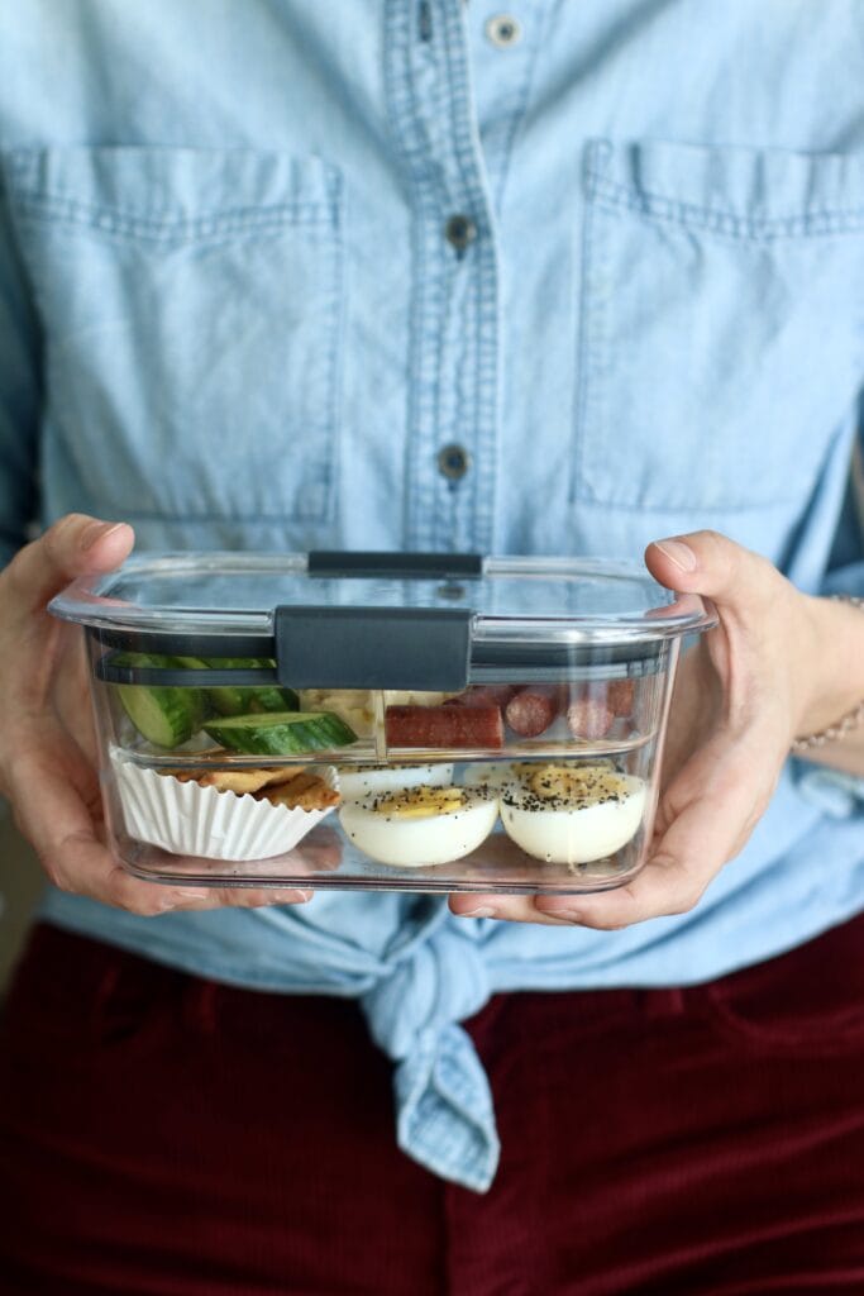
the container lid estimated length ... 0.20 metres
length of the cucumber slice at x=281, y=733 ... 0.04 metres
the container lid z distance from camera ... 0.59 metres
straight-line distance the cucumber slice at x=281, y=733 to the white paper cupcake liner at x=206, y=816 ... 0.04 metres
